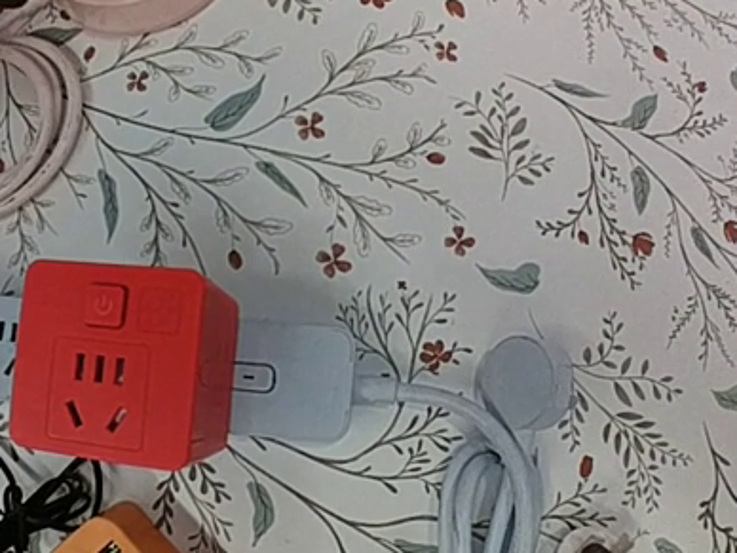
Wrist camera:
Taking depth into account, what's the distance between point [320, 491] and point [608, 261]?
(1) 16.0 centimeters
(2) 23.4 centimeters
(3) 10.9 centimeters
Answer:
(1)
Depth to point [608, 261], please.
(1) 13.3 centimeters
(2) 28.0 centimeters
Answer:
(2)
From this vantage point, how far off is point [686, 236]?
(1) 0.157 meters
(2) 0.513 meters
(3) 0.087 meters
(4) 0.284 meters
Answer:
(4)
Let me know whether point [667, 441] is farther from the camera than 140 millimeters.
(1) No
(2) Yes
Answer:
(2)
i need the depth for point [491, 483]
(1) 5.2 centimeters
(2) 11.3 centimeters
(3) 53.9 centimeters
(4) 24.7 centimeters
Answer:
(4)
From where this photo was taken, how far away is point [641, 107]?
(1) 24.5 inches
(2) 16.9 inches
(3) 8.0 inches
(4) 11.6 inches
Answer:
(4)
